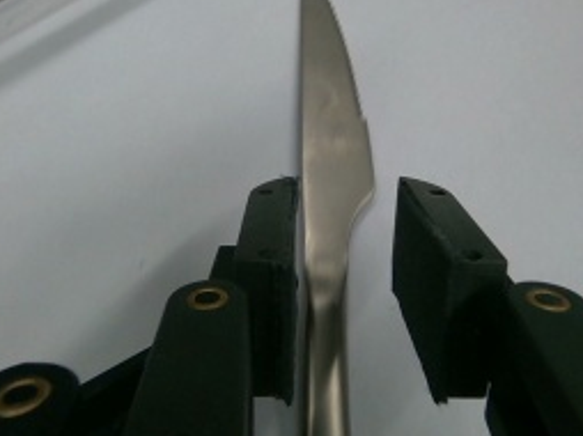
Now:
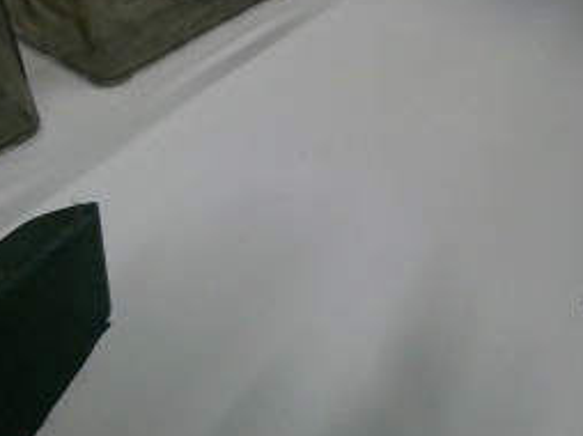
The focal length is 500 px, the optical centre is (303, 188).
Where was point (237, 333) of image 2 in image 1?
[387, 111]
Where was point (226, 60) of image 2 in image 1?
out of view
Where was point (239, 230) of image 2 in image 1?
[389, 20]
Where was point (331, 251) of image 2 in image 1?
[478, 52]
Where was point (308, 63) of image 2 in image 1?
out of view
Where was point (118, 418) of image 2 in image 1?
[283, 163]
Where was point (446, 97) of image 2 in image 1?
out of view
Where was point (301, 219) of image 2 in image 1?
[450, 18]
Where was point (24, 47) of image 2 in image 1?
out of view
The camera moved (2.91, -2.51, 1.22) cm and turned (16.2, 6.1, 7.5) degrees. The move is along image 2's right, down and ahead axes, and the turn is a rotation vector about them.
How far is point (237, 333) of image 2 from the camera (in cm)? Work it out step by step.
Match in image 1: (387, 111)
Lens distortion: small
Without the rotation = (387, 111) rotated by (-16.2, -6.1, -7.5) degrees = (331, 246)
Disparity in x = 331 - 237 = 94 px
Pixels from centre = 331 - 303 = 28 px
Depth = (focal length × move right - pixels from centre × move ahead) / disparity = (500 × 2.91 - 28 × 1.22) / 94 = (1455 - 34.16) / 94 = 1420.84 / 94 = 15.1 cm
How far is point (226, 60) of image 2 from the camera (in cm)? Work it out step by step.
Match in image 1: out of view, so can't triangulate
Depth ≈ 25.0 cm
